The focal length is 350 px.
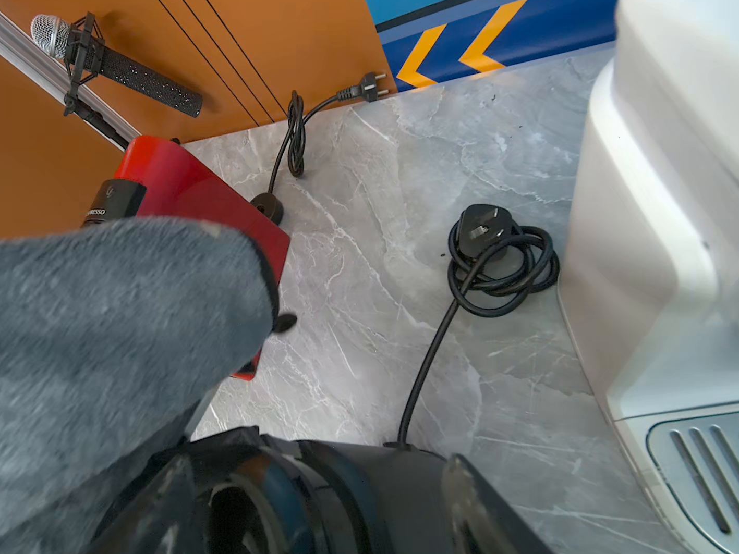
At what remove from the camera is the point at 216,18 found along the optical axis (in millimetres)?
462

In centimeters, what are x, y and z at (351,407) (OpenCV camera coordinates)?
(-2.0, 11.8, 34.0)

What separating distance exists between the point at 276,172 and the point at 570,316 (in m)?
0.410

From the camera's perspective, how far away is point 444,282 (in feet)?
1.183

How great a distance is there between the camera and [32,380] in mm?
98

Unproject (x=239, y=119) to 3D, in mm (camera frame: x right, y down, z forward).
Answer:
(-247, -276, 629)

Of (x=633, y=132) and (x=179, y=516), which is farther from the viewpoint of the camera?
(x=633, y=132)

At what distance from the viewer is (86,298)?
11.5 cm

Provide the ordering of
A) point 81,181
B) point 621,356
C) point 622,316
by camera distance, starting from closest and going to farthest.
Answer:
point 622,316 < point 621,356 < point 81,181

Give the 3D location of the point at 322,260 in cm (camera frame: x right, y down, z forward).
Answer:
(-6.1, -1.9, 42.8)

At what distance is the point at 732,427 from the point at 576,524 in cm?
10.6

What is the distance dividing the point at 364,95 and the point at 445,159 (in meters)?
0.169

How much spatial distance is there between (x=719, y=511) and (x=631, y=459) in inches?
1.57

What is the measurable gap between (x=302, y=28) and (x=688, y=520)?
0.568 meters

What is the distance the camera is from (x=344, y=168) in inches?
18.78

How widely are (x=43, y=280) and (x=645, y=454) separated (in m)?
0.329

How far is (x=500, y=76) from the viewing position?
43.9cm

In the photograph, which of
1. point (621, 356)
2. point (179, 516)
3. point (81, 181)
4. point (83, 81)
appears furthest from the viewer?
point (81, 181)

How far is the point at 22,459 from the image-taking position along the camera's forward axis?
3.76 inches

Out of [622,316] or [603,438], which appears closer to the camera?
[622,316]

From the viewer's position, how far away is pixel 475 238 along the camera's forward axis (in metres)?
0.333

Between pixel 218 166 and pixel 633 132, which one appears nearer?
pixel 633 132

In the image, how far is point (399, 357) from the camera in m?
0.344
